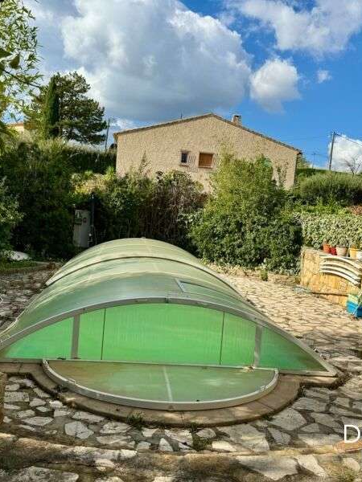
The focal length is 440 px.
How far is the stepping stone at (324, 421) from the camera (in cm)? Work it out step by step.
Edges: (310, 413), (342, 427)
Physical size ≈ 34.3 cm
Size in pixels = √((342 - 310)² + (427 - 413)²) = 35 px
Distance = focal length · physical size / size in pixels = 440 · 34.3 / 35 = 431.2 cm
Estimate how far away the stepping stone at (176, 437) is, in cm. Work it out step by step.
Edges: (164, 430), (192, 438)
Physical size ≈ 24.6 cm
Size in pixels = √((192 - 164)² + (438 - 430)²) = 29 px
Distance = focal length · physical size / size in pixels = 440 · 24.6 / 29 = 373.2 cm
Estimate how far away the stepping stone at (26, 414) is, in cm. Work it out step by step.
Edges: (15, 415), (34, 412)
Physical size ≈ 17.0 cm
Size in pixels = √((34 - 15)² + (415 - 412)²) = 19 px
Distance = focal length · physical size / size in pixels = 440 · 17.0 / 19 = 393.7 cm
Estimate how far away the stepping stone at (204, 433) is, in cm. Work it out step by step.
Edges: (197, 432), (216, 435)
Physical size ≈ 16.9 cm
Size in pixels = √((216 - 197)² + (435 - 432)²) = 19 px
Distance = focal length · physical size / size in pixels = 440 · 16.9 / 19 = 391.4 cm
